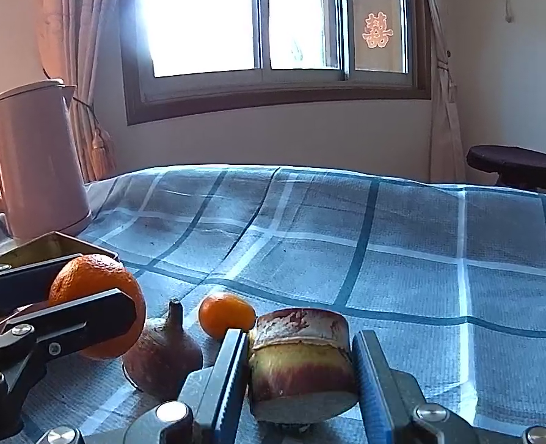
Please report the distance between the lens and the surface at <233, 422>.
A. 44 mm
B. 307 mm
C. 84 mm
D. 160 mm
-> C
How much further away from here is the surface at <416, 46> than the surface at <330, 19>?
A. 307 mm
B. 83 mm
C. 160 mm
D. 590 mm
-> A
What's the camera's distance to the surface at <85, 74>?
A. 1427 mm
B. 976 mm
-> B
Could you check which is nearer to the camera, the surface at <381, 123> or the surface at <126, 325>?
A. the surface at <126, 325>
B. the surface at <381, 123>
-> A
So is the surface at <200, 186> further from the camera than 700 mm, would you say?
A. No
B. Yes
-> A
